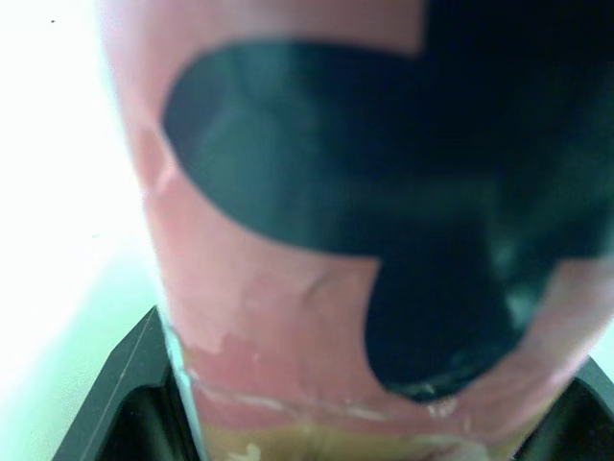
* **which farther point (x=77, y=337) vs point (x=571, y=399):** Point (x=77, y=337).
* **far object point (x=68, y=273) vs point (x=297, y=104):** Point (x=68, y=273).
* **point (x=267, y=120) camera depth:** 68mm.
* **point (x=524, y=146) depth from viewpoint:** 65mm.
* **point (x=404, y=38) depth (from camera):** 59mm.
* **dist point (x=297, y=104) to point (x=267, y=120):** 6mm.
